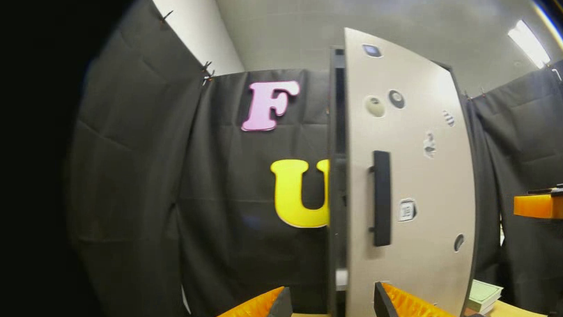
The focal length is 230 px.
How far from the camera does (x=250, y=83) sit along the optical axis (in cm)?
124.8

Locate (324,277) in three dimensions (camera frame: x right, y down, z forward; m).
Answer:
(0.151, 0.546, 0.763)

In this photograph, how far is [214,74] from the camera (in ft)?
4.92

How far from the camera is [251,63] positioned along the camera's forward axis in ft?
9.55

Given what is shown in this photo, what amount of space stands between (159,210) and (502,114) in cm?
217.4

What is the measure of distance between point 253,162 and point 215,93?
0.62 meters

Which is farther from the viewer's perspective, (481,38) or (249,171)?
(481,38)

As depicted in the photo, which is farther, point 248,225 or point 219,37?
point 219,37

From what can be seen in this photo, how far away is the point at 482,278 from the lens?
623 mm

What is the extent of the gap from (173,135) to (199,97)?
0.39 meters

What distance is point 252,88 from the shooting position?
1211 mm

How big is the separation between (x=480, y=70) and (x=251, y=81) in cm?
259.5

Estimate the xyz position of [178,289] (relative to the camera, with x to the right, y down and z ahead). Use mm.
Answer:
(-563, 686, 821)

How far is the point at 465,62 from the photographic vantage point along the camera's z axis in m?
1.67

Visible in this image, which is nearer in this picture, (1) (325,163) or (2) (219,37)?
(1) (325,163)

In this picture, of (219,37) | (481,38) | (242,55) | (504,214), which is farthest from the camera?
(242,55)

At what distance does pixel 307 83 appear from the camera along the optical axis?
3.869ft

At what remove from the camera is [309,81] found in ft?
3.89

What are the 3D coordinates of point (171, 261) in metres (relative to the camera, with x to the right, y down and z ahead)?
(-0.566, 0.526, 0.866)

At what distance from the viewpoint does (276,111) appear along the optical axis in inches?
43.84

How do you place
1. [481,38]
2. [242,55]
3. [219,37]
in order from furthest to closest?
[242,55]
[219,37]
[481,38]

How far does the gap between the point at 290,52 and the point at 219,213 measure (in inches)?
96.10

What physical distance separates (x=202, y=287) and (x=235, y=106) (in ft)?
3.44
